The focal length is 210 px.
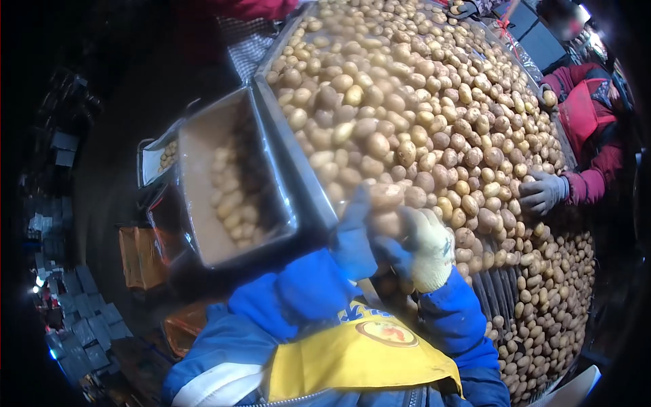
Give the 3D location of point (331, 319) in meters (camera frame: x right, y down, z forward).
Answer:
(-0.003, 0.175, 0.278)

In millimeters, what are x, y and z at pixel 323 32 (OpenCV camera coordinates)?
(-32, -565, 521)

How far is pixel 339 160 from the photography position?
435 millimetres

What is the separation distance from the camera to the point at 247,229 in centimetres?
58.3

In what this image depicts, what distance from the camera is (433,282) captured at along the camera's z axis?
25.4 cm

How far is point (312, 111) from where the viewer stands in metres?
0.44

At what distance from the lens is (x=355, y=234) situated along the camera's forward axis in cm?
27.9

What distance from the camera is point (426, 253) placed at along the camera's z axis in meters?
0.25

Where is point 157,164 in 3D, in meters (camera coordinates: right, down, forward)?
(-0.741, -0.162, 0.636)

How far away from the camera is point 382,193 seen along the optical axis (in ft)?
0.92

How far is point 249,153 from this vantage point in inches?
25.50

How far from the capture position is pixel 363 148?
421 millimetres
